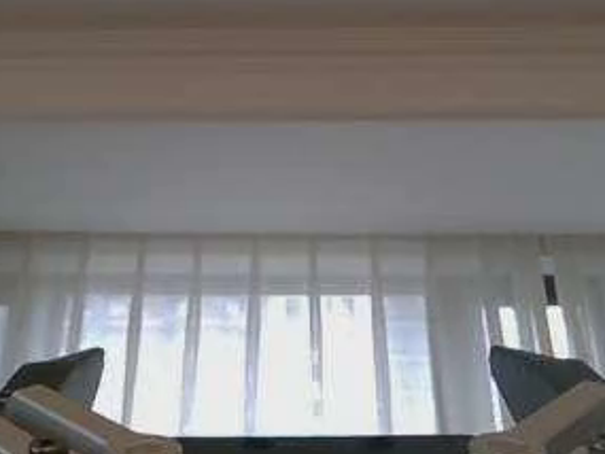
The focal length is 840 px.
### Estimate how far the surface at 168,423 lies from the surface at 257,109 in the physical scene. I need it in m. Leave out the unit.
1.03

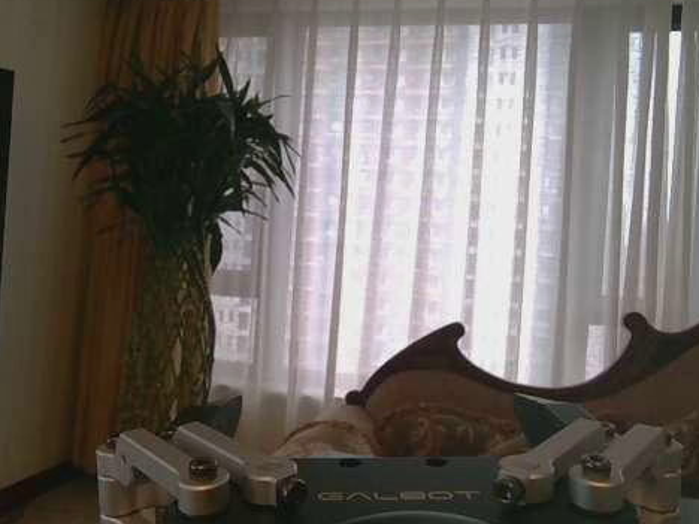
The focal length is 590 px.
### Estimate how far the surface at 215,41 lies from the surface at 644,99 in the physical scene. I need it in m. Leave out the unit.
1.83

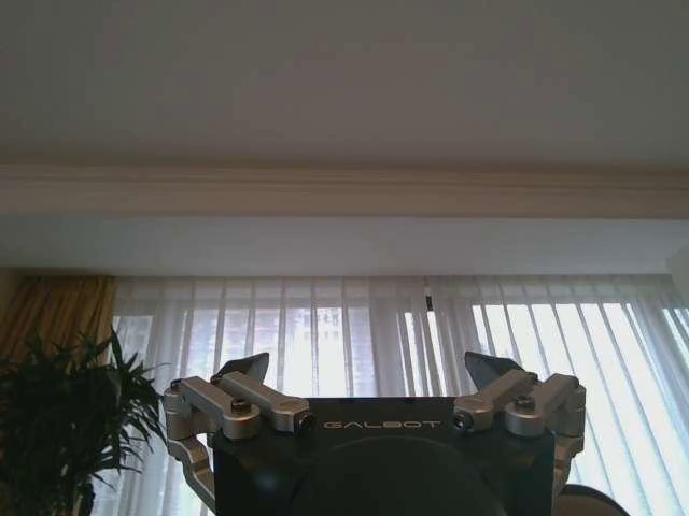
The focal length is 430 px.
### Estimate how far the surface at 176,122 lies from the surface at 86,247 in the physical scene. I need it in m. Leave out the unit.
0.90

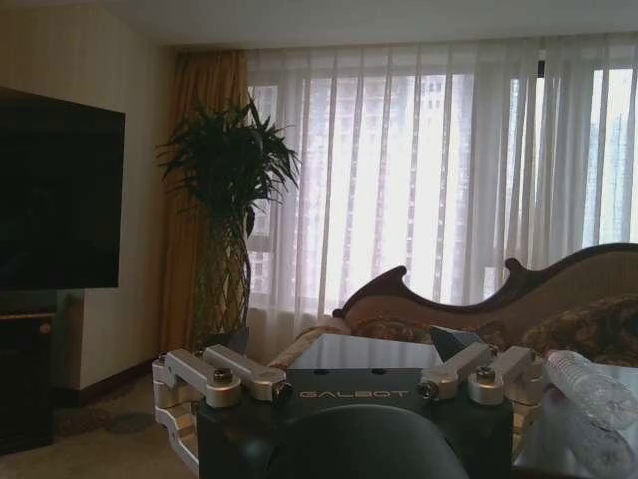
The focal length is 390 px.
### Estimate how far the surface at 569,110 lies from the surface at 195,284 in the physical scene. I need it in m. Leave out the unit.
2.68

